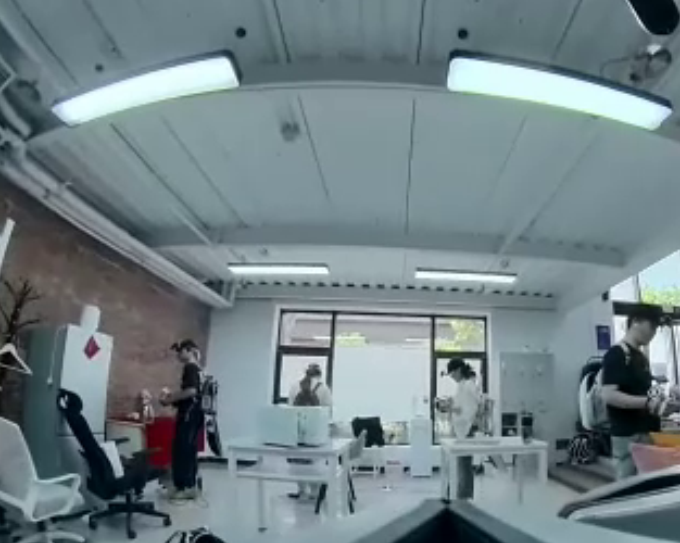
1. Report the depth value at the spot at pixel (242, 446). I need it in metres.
Looks like 2.02 metres.
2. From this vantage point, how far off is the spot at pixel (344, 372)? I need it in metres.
The spot at pixel (344, 372) sits about 4.86 metres away.
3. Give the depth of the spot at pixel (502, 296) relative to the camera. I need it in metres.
Depth: 4.62 metres.
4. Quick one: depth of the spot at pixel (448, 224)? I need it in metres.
The depth is 3.30 metres.
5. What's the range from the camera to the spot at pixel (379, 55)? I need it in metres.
The spot at pixel (379, 55) sits about 1.76 metres away.
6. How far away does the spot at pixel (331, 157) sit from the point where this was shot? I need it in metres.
Somewhere near 2.65 metres.
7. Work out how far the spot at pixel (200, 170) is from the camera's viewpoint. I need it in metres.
Roughly 2.94 metres.
